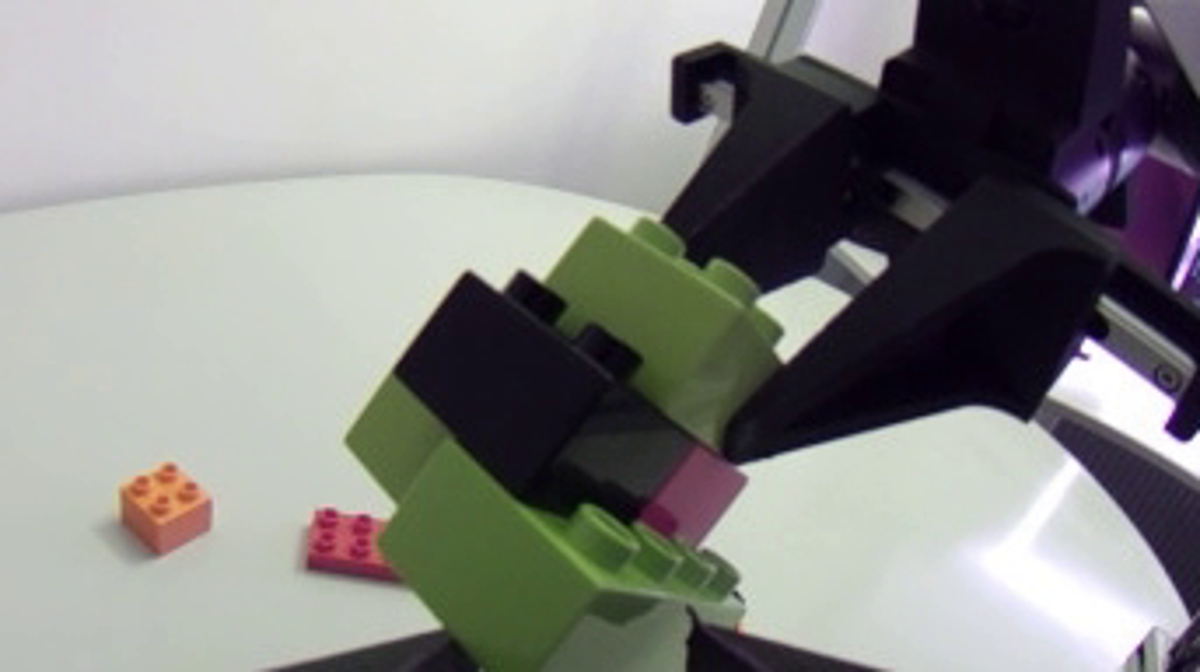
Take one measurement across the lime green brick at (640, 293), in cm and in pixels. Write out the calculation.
True size ~ 3.6 cm
Opposite edges: (577, 243), (758, 386)
Size in the image = sqrt((758 - 577)**2 + (386 - 243)**2) = 231 px
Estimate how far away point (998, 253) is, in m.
0.128
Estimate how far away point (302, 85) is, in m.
0.717
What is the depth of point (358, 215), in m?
0.715
